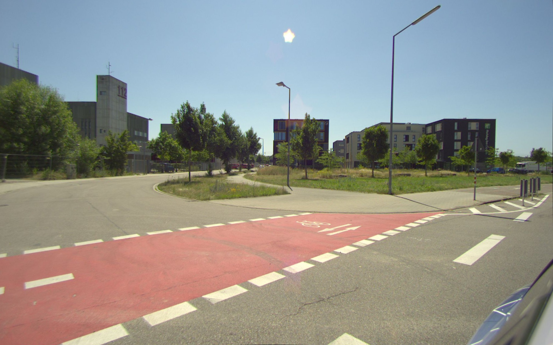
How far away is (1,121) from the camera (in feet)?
83.7

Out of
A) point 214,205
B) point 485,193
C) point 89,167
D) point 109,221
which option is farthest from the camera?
point 89,167

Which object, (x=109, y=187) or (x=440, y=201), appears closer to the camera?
(x=440, y=201)

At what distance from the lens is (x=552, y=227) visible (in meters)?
7.46

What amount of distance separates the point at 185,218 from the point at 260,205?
3.72 metres

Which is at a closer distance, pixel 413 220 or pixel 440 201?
pixel 413 220

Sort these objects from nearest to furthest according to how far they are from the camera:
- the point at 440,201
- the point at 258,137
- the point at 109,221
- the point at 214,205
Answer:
the point at 109,221
the point at 214,205
the point at 440,201
the point at 258,137

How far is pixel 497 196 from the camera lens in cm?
1468

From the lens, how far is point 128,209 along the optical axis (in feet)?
31.5

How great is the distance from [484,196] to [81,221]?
1724 cm

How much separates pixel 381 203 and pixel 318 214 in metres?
4.02

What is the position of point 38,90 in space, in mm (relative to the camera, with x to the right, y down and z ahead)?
(-23253, -7504, 28409)

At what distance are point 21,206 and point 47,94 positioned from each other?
2470cm

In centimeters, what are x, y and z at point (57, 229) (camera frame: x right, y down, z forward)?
(-504, 136, 668)

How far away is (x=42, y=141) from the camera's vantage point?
2610 cm

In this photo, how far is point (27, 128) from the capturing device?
2568cm

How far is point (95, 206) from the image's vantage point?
10205mm

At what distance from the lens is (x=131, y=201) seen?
11.9 m

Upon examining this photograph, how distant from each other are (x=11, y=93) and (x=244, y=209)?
91.8 ft

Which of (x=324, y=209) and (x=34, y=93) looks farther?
(x=34, y=93)

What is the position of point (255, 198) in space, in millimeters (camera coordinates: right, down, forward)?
(-819, 1334, 13573)

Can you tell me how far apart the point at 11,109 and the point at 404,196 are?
32310 millimetres

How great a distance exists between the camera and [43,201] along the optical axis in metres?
11.5
